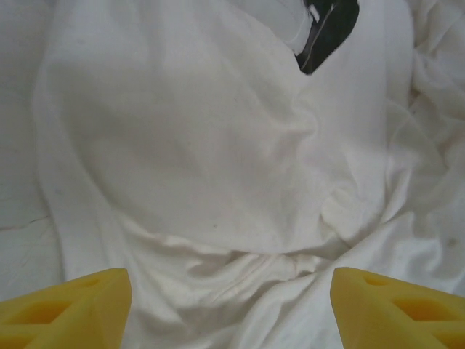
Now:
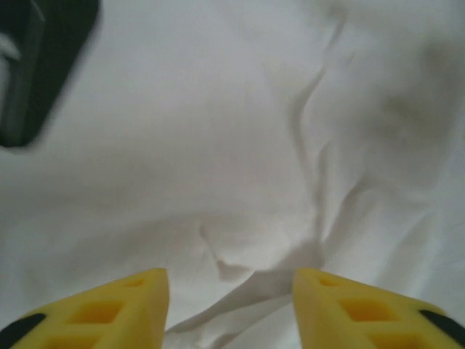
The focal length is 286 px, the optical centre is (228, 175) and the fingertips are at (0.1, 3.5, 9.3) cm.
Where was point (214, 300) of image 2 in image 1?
[304, 246]
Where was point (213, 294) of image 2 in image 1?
[307, 241]
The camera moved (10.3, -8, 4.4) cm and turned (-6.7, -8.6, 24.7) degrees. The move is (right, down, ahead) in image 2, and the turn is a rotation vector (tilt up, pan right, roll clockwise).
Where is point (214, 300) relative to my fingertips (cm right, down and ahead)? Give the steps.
Same point in image 1: (304, 246)
Lens distortion: small
With the camera's turn undone = (304, 246) rotated by (6.7, 8.6, -24.7) degrees = (367, 166)
Disparity in x = 367 − 214 = 153 px
Pixels from centre = 367 − 228 = 139 px
Depth = (focal length × move right − pixels from centre × move ahead) / disparity = (286 × 10.3 − 139 × 4.4) / 153 = (2945.8 − 611.6) / 153 = 2334.2 / 153 = 15.3 cm
Right of the camera = (x − centre x) × depth / focal length = (214 − 228) × 15.3 / 286 = -0.7 cm
Down from the camera = (y − centre y) × depth / focal length = (300 − 175) × 15.3 / 286 = 6.7 cm
From the fingertips = (right, down, depth) − fingertips = (-0.7, 6.7, 15.3) − (0.1, 3.5, 9.3) = (-0.8, 3.2, 6.0) cm
Between the fingers? no
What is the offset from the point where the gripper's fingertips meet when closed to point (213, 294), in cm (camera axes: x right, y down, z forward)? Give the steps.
Same point in image 1: (307, 241)
Lens distortion: small
With the camera's turn undone = (307, 241) rotated by (6.7, 8.6, -24.7) degrees = (368, 160)
Disparity in x = 368 − 213 = 155 px
Pixels from centre = 368 − 228 = 140 px
Depth = (focal length × move right − pixels from centre × move ahead) / disparity = (286 × 10.3 − 140 × 4.4) / 155 = (2945.8 − 616) / 155 = 2329.8 / 155 = 15.0 cm
Right of the camera = (x − centre x) × depth / focal length = (213 − 228) × 15.0 / 286 = -0.8 cm
Down from the camera = (y − centre y) × depth / focal length = (294 − 175) × 15.0 / 286 = 6.2 cm
From the fingertips = (right, down, depth) − fingertips = (-0.8, 6.2, 15.0) − (0.1, 3.5, 9.3) = (-0.9, 2.7, 5.7) cm
Between the fingers? no
